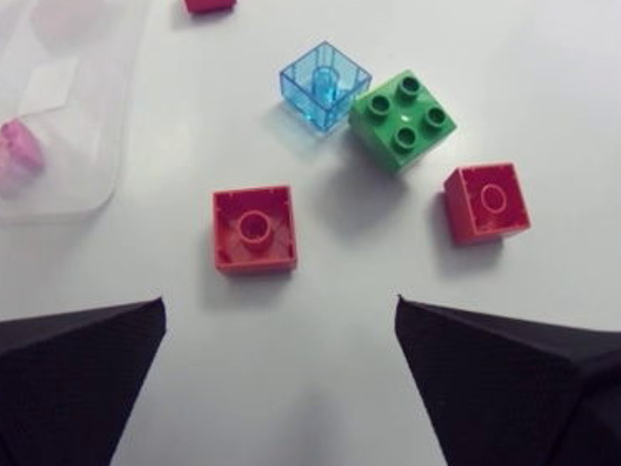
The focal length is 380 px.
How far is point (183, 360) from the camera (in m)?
0.152
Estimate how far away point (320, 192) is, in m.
0.174
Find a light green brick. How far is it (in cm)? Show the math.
Location: (407, 118)
Opposite edges: (375, 88), (424, 154)
Size in the image = sqrt((424 - 375)^2 + (154 - 88)^2) = 82 px
Actual size ≈ 3.1 cm
Distance = focal length * actual size / size in the image = 380 * 3.1 / 82 = 14.4 cm
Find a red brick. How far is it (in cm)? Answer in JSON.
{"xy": [257, 228], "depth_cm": 15.6}
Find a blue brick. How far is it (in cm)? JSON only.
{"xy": [323, 80], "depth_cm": 16.9}
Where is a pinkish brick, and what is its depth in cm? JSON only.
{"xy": [9, 158], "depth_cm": 17.2}
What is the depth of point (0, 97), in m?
0.207
